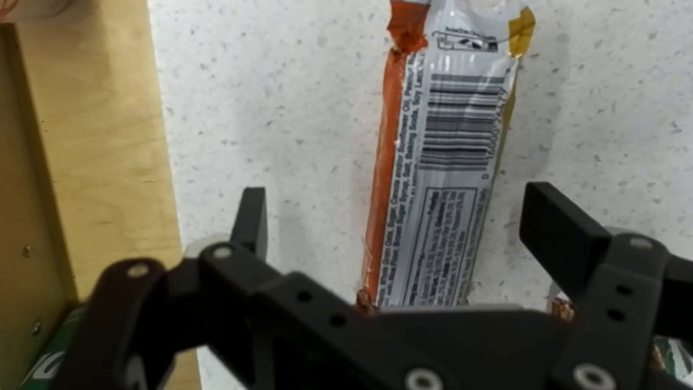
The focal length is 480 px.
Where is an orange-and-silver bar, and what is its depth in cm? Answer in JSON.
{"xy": [437, 181], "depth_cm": 15.8}
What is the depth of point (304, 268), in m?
0.201
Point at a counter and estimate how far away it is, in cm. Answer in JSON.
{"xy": [260, 64], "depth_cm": 17.3}
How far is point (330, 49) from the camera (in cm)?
17.0
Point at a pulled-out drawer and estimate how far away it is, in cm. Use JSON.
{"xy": [97, 135], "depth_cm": 34.7}
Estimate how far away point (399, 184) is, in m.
0.160
